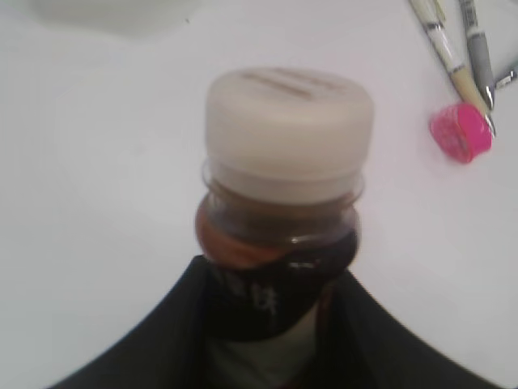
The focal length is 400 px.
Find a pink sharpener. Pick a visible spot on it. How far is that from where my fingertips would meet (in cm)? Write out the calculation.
Where the fingertips would meet: at (267, 286), depth: about 12.0 cm
Pink sharpener: at (459, 129), depth: about 26.3 cm
Ahead = object depth - fingertip depth = 26.3 - 12.0 = 14.3 cm
Right of the fingertips: about 12.8 cm
Down from the fingertips: about -6.6 cm
Distance = sqrt(ahead^2 + right^2 + down^2) = sqrt(14.3^2 + 12.8^2 + (-6.6)^2) = 20.3 cm
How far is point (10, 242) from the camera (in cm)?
28.3
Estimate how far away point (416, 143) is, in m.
0.29
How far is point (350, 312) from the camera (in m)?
0.09
